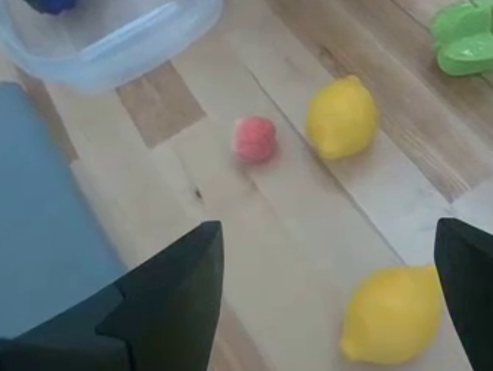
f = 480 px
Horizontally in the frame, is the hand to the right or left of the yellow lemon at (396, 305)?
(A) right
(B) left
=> (B) left
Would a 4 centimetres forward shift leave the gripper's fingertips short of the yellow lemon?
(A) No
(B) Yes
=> (B) Yes
